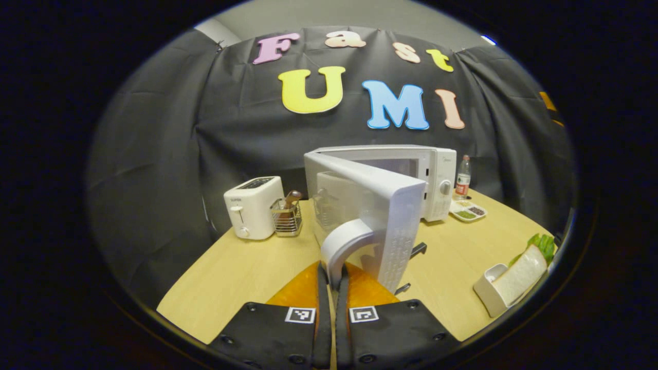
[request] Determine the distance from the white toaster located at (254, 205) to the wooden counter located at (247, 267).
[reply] 19.4 cm
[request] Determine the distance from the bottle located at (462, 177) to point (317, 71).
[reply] 91.2 cm
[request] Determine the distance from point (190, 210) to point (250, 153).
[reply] 44.8 cm
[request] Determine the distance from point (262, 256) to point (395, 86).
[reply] 103.1 cm
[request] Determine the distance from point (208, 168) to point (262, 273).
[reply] 70.7 cm
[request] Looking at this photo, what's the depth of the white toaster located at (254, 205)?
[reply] 42.1 cm
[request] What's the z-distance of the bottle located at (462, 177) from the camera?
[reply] 56.2 cm
